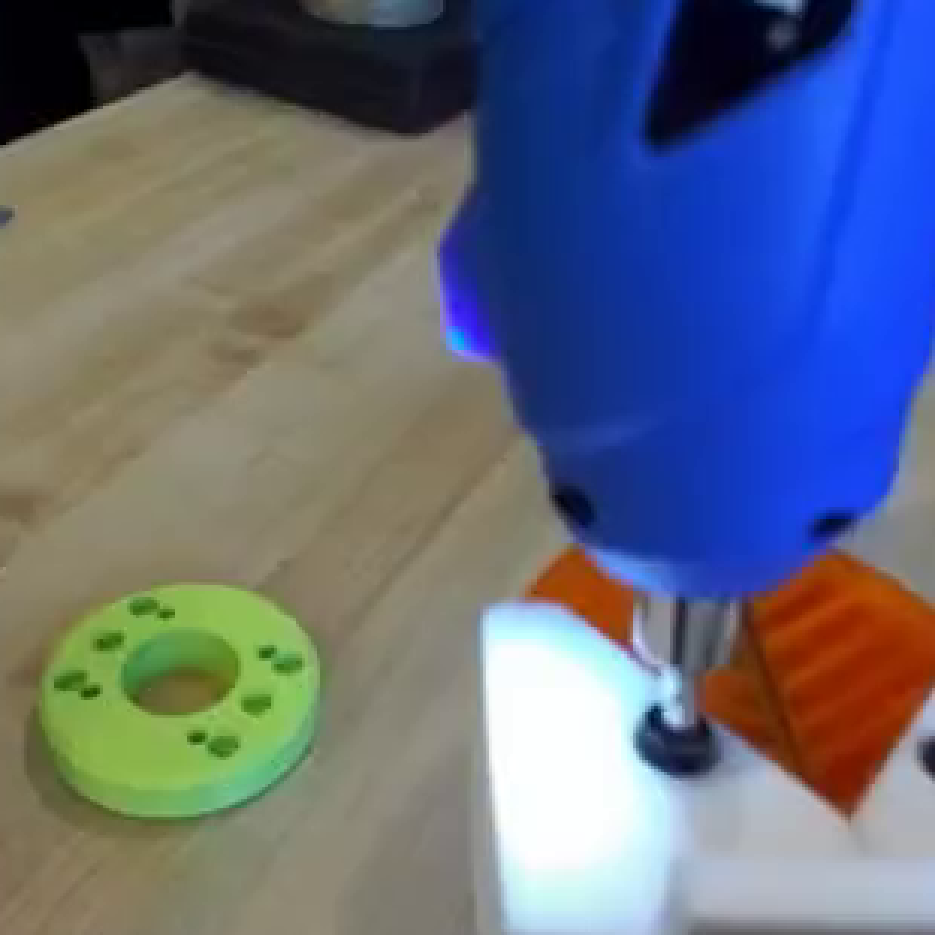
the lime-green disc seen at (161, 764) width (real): 9cm
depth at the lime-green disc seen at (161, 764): 33cm
